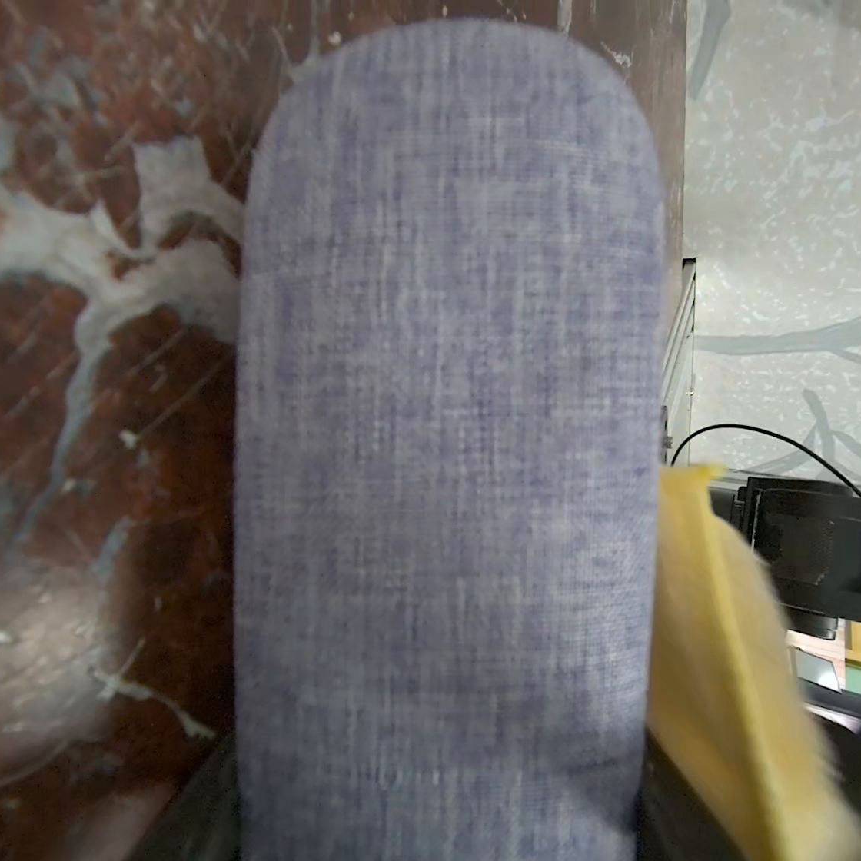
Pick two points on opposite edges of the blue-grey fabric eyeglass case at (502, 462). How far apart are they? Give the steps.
Real span ≈ 6.1 cm
Edges: (236, 457), (658, 465)
Span in pixels = √((658 - 236)² + (465 - 457)²) = 422 px
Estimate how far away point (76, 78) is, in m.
0.063
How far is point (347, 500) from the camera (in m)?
0.069
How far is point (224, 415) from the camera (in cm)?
8.7
